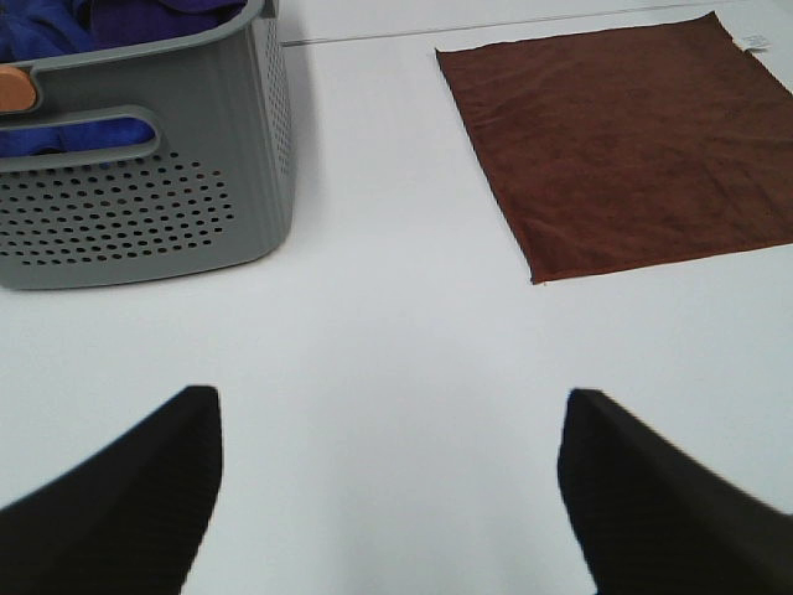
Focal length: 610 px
Input: Is 19 cm more than the distance from the fingertips to the grey basket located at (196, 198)?
(a) Yes
(b) No
Output: b
